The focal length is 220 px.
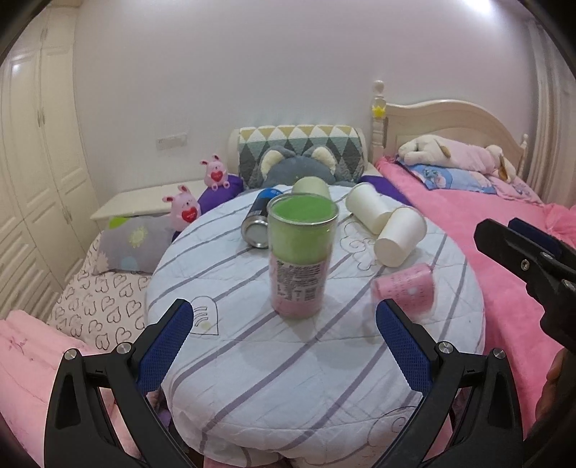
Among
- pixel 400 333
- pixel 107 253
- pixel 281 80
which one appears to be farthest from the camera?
pixel 281 80

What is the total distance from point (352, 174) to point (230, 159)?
0.64 m

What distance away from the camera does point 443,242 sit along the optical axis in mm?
340

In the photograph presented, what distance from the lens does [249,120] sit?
1.14 m

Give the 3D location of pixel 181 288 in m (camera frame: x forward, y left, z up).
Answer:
(0.287, 0.144, -0.074)

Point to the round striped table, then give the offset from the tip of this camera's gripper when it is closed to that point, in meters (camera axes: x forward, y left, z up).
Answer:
(251, 360), offset (0.072, 0.032, -0.093)

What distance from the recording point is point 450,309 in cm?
22.2

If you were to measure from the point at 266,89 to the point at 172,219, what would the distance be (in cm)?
89.5

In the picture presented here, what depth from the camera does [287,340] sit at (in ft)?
0.73

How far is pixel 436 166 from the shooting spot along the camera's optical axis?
0.96m

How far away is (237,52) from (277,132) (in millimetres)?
551

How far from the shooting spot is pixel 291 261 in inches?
7.97

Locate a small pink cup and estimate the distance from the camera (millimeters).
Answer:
[405,290], 202 millimeters

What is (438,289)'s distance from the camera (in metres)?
0.25

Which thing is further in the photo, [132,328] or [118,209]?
[118,209]

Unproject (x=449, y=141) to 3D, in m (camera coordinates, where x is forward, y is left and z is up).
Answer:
(0.995, -1.039, 0.596)

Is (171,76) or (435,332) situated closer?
(435,332)

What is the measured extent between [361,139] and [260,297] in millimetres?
1095

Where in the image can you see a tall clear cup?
(300, 259)

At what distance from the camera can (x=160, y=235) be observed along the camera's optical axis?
0.92 meters

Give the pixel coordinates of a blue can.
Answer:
(259,219)
